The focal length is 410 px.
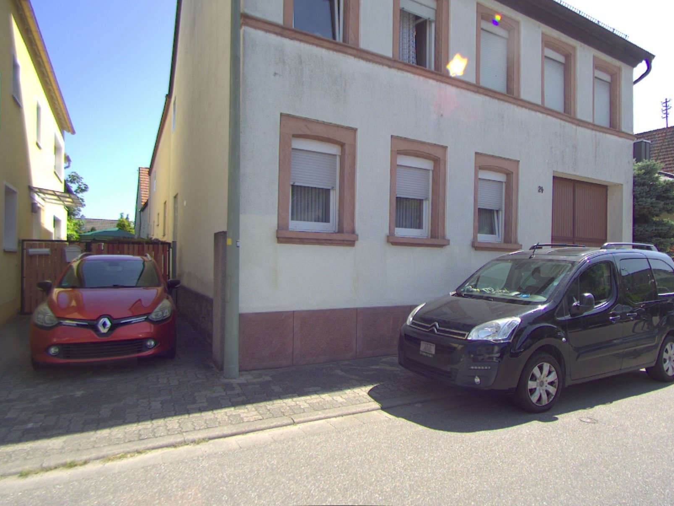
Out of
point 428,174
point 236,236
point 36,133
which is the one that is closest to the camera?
point 236,236

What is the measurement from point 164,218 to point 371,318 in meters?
10.4

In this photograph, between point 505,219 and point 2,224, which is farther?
point 2,224

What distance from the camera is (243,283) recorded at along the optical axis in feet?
18.6

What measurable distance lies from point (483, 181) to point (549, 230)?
249cm

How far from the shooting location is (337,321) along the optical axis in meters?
6.28

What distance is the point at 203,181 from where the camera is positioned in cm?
776

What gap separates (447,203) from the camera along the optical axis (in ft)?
24.3

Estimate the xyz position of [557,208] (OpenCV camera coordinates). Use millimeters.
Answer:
(5112, -1003, 9514)

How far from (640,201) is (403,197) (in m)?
6.86

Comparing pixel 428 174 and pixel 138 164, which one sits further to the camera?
pixel 138 164

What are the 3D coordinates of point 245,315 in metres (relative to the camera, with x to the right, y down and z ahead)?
(-1.24, 0.81, 5.67)

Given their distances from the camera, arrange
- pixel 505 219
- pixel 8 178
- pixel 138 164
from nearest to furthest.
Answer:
pixel 505 219, pixel 8 178, pixel 138 164

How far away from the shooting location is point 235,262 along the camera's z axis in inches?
221

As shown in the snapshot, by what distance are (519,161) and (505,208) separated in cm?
96

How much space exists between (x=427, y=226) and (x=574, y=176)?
471 cm

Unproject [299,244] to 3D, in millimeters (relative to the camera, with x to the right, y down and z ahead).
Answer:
(-538, -119, 6036)

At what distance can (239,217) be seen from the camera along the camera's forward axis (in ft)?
18.5

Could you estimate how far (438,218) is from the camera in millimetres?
7365

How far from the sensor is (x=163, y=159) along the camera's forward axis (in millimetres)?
15352

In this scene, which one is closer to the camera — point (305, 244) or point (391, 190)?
point (305, 244)

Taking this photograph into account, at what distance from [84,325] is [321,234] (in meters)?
3.23

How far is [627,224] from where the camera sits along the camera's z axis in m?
10.4
